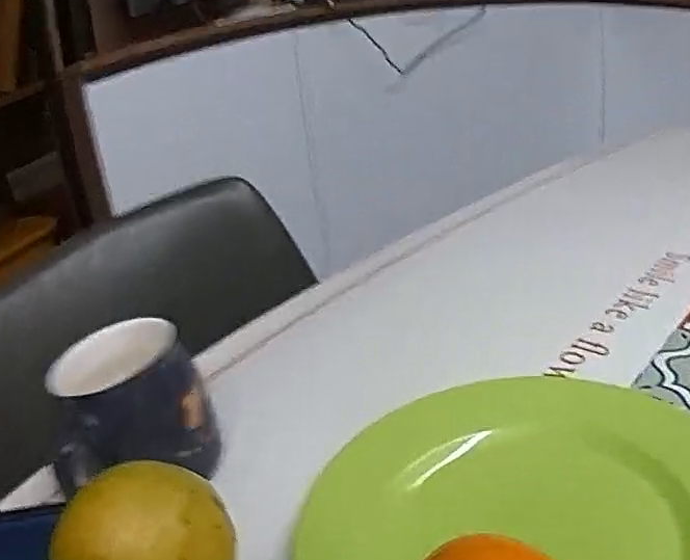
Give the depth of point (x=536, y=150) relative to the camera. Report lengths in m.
I'd estimate 1.662 m.

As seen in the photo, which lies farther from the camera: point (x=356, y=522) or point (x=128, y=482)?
Point (x=356, y=522), it's more distant.

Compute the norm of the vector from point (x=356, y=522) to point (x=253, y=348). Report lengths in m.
It's about 0.230 m.

